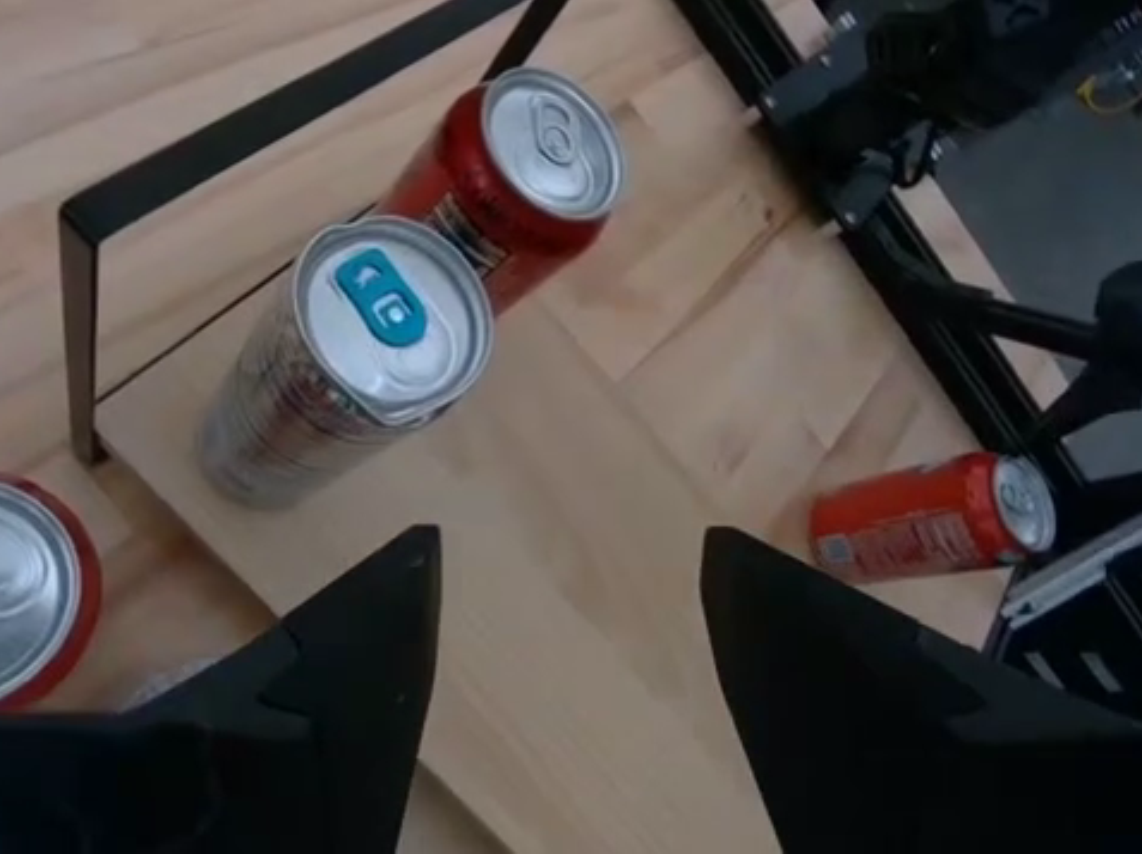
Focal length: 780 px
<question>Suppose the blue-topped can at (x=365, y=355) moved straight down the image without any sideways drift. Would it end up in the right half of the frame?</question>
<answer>no</answer>
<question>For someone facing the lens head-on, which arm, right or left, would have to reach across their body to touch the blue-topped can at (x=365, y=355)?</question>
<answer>left</answer>
